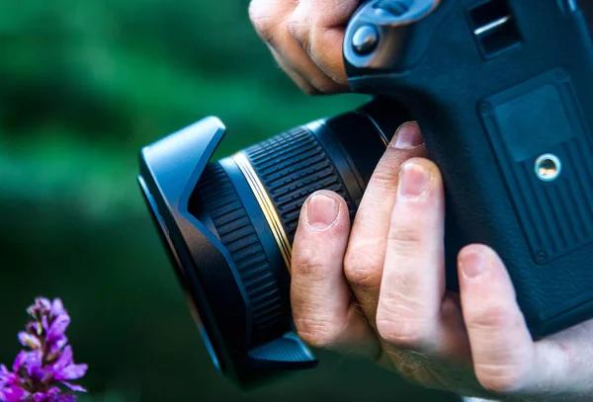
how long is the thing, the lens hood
The physical length of the lens hood comes to roughly 85 mm.

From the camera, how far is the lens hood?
From the viewpoint of this photo, the lens hood is 416 mm away.

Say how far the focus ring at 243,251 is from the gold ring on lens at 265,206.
From the focus ring at 243,251 to the gold ring on lens at 265,206 it is 17 mm.

